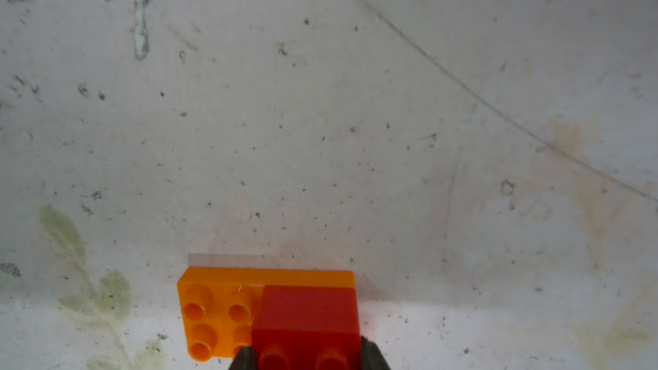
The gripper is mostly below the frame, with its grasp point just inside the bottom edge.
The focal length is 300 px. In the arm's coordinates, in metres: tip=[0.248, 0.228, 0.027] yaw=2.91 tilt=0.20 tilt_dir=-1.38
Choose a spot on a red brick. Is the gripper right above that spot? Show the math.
Red brick: at (304, 323)
Going straight down, the gripper lands at: (304, 362)
Error right in the picture ≈ 0.001 m
Error up in the picture ≈ 0.015 m
Picture right, in the arm's axes = (cos(yaw), sin(yaw)) = (cos(2.91), sin(2.91)) = (-0.973, 0.230)
Picture up, in the arm's axes = (-sin(yaw), cos(yaw)) = (-0.230, -0.973)
Move = error right × picture right + error up × picture up = 0.001 × (-0.973, 0.230) + 0.015 × (-0.230, -0.973) = (-0.004, -0.014) m
Goal = tip + move = (0.248, 0.228) + (-0.004, -0.014) = (0.244, 0.214) m
Length of the move = √((-0.004)² + (-0.014)²) = 0.015 m
Lined up (within 0.02 m)? 0.015 < 0.02, so yes
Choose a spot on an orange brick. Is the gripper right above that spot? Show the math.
Orange brick: at (211, 314)
Going straight down, the gripper lands at: (304, 362)
Error right in the picture ≈ -0.035 m
Error up in the picture ≈ 0.004 m
Picture right, in the arm's axes = (cos(yaw), sin(yaw)) = (cos(2.91), sin(2.91)) = (-0.973, 0.230)
Picture up, in the arm's axes = (-sin(yaw), cos(yaw)) = (-0.230, -0.973)
Move = error right × picture right + error up × picture up = -0.035 × (-0.973, 0.230) + 0.004 × (-0.230, -0.973) = (0.033, -0.012) m
Goal = tip + move = (0.248, 0.228) + (0.033, -0.012) = (0.281, 0.216) m
Length of the move = √(0.033² + (-0.012)²) = 0.035 m
Lined up (within 0.02 m)? 0.035 ≥ 0.02, so no
